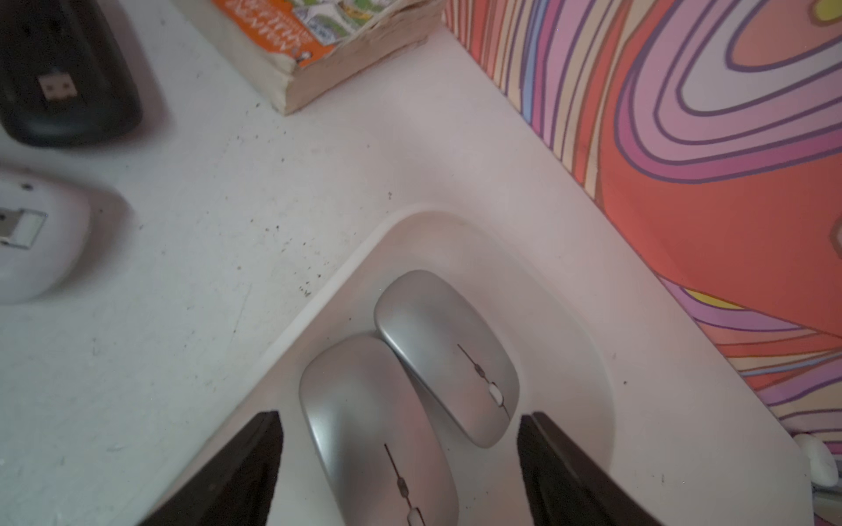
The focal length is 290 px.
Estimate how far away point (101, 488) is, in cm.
12.2
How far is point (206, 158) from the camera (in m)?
0.183
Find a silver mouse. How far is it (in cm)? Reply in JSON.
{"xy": [440, 336], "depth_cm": 18.1}
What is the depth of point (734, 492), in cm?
27.3
